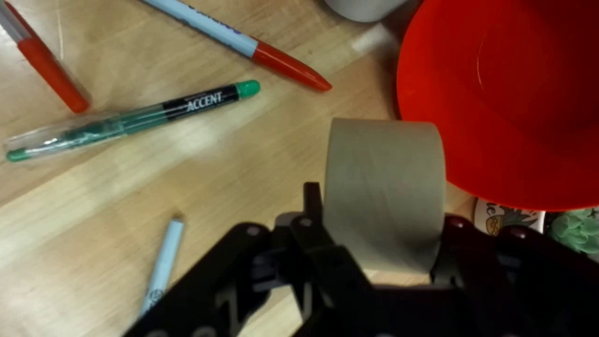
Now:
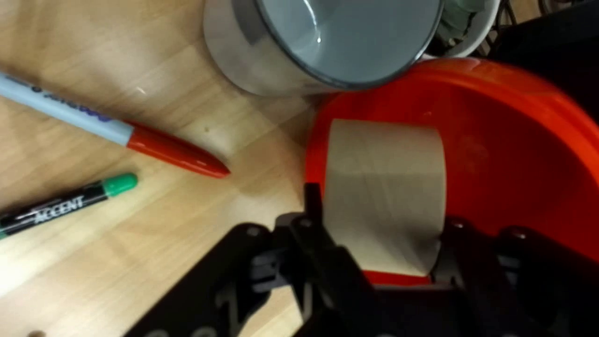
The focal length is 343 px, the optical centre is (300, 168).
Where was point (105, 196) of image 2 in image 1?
[237, 96]
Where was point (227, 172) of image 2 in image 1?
[330, 84]
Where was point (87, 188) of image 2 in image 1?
[224, 87]
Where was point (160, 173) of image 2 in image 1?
[275, 86]
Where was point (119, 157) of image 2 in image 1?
[244, 71]
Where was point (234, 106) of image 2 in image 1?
[331, 34]
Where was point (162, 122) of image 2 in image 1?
[276, 44]
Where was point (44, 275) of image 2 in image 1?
[185, 166]
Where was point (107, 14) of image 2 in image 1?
out of view
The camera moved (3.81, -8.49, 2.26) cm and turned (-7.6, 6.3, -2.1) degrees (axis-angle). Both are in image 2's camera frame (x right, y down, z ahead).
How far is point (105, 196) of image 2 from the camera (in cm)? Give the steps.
In image 1: (237, 96)
Lens distortion: small
Without the rotation = (237, 96) rotated by (7.6, -6.3, 2.1) degrees = (197, 41)
Parallax in y = 41 − 196 = -155 px
Pixels from centre = 41 − 168 = -127 px
Depth = (focal length × move down − pixels from centre × move ahead) / parallax = (343 × (-8.49) − (-127) × 2.26) / (-155) = (-2912.07 − (-287.02)) / (-155) = -2625.05 / (-155) = 16.9 cm
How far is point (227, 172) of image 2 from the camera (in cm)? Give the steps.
In image 1: (330, 84)
Lens distortion: small
Without the rotation = (330, 84) rotated by (7.6, -6.3, 2.1) degrees = (297, 35)
Parallax in y = 35 − 172 = -137 px
Pixels from centre = 35 − 168 = -133 px
Depth = (focal length × move down − pixels from centre × move ahead) / parallax = (343 × (-8.49) − (-133) × 2.26) / (-137) = (-2912.07 − (-300.58)) / (-137) = -2611.49 / (-137) = 19.1 cm
